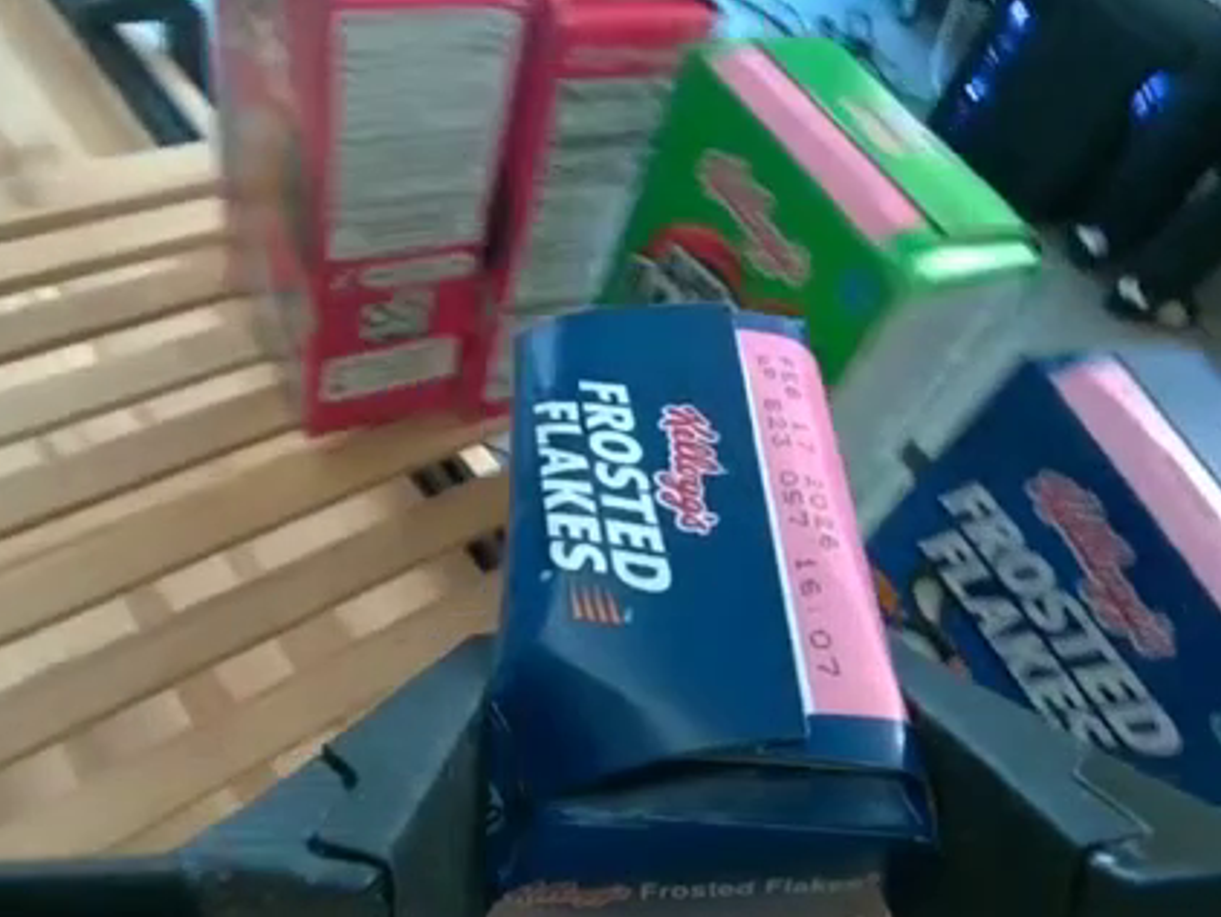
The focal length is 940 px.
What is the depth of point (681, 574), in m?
0.09
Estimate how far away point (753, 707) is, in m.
0.09
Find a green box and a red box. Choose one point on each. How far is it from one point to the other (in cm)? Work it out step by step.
Green box: pixel (814, 218), depth ≈ 16.7 cm
Red box: pixel (363, 73), depth ≈ 17.6 cm
Gap across the image ≈ 8.8 cm
Depth gap = 17.6 - 16.7 = 0.9 cm
Total distance = √(gap across the image² + depth gap²) = √(8.8² + 0.9²) = 8.8 cm
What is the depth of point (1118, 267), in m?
2.36
